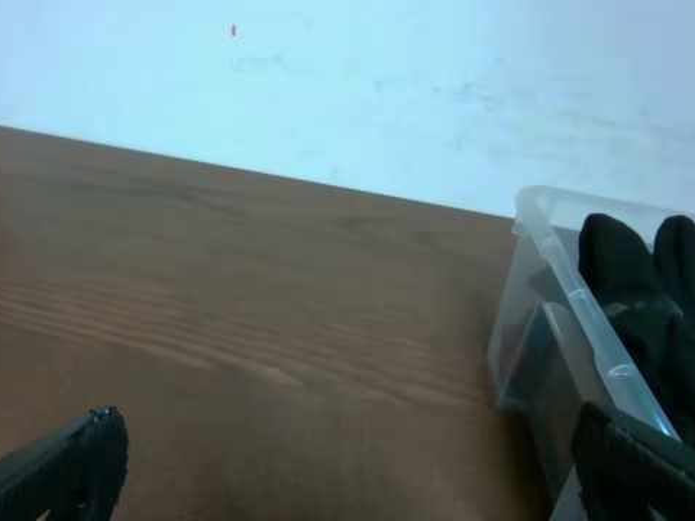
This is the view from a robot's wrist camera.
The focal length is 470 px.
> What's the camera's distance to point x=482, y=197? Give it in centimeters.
59.9
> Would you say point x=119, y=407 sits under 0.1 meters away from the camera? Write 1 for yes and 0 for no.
0
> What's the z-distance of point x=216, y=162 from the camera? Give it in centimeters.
61.2
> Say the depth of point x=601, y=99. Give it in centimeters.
52.4
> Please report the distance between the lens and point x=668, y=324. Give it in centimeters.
19.1
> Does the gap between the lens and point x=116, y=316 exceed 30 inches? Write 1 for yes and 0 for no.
0
